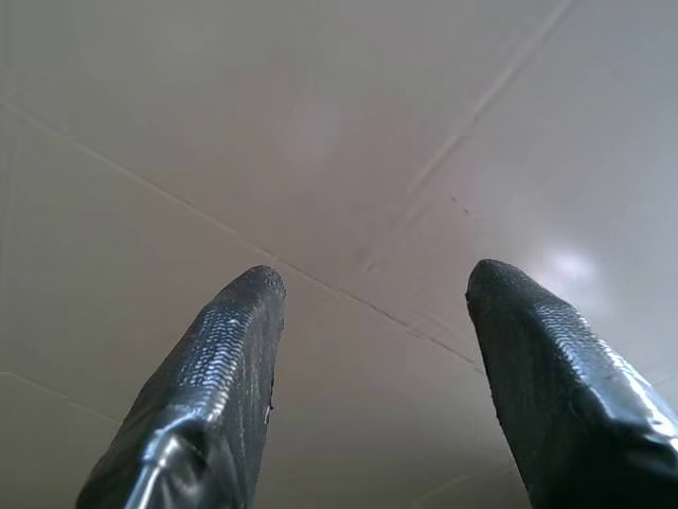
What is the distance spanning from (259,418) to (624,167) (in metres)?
0.205

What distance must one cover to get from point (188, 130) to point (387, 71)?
0.343 ft

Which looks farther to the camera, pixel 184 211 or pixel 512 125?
pixel 184 211

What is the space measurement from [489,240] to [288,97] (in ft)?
0.422

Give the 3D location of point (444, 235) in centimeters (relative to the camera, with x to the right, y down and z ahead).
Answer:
(5.7, -0.8, 23.4)

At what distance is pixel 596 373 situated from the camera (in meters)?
0.059

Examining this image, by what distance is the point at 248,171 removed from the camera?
229mm

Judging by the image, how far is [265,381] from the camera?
0.265 ft

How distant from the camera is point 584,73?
0.589ft

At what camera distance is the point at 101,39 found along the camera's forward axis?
0.644 feet

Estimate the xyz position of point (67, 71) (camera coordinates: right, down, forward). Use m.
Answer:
(-0.132, -0.086, 0.207)

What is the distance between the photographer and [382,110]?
19.9 centimetres

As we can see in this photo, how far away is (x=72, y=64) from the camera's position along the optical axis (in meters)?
0.204

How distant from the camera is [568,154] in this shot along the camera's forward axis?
0.200 metres

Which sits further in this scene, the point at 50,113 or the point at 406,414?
the point at 406,414

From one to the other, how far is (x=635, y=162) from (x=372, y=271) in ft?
0.464

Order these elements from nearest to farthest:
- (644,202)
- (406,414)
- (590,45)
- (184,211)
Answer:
(590,45) < (644,202) < (184,211) < (406,414)

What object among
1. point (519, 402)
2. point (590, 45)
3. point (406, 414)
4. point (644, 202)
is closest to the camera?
point (519, 402)

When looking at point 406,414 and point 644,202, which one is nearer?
point 644,202

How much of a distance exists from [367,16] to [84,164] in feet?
0.563

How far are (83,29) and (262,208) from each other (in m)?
0.116

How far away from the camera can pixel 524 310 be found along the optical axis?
73mm

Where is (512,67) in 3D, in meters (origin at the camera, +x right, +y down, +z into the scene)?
(0.073, -0.077, 0.182)
